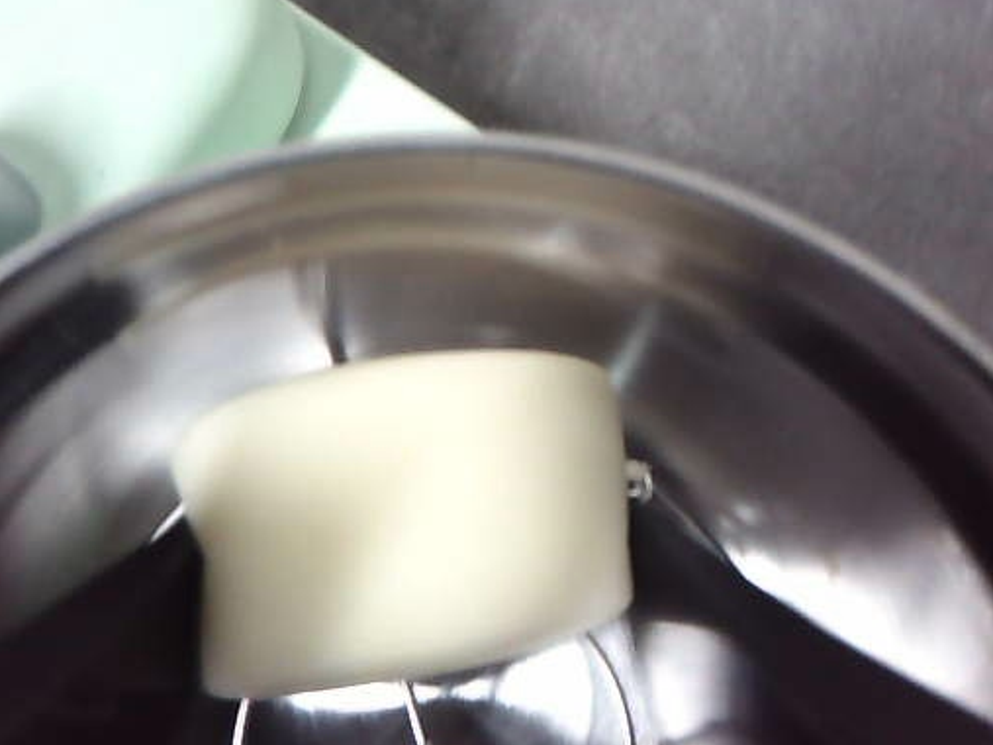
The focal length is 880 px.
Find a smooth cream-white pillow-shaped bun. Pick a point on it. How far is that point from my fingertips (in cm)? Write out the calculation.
Where the fingertips would meet: pixel (424, 530), depth ≈ 12.3 cm
Smooth cream-white pillow-shaped bun: pixel (412, 516), depth ≈ 9.6 cm
Forward = object depth - fingertip depth = 9.6 - 12.3 = -2.7 cm
Right of the fingertips ≈ -0.2 cm
Down from the fingertips ≈ -0.8 cm
Straight-line distance = √(forward² + right² + down²) = √((-2.7)² + (-0.2)² + (-0.8)²) = 2.8 cm
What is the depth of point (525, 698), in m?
0.128
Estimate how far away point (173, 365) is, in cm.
10.6
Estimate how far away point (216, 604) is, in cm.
10.0
